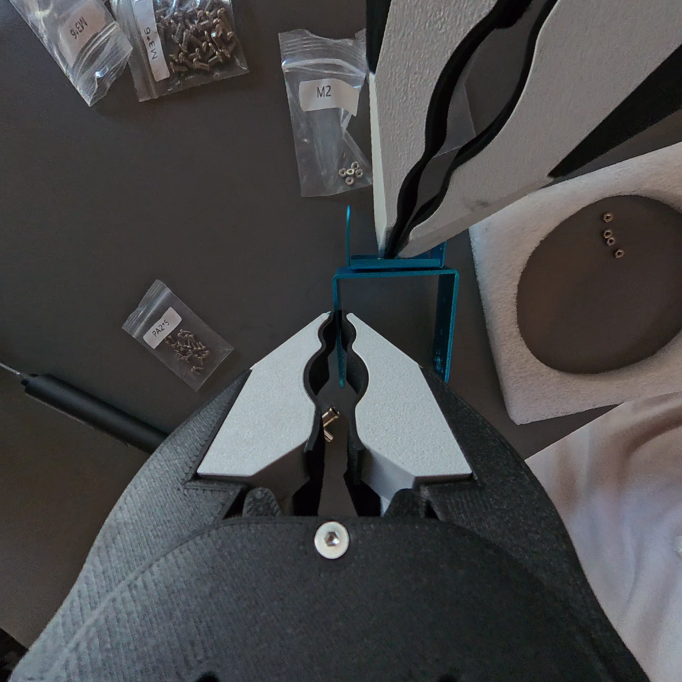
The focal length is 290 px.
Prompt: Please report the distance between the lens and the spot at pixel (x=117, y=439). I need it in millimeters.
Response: 202

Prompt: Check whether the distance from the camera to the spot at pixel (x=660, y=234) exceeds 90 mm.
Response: yes

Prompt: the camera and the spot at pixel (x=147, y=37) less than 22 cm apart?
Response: yes

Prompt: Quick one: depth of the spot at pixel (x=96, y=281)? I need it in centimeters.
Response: 17.4

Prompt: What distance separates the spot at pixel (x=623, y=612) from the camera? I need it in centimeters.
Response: 17.4

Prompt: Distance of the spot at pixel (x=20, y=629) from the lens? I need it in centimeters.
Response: 26.2

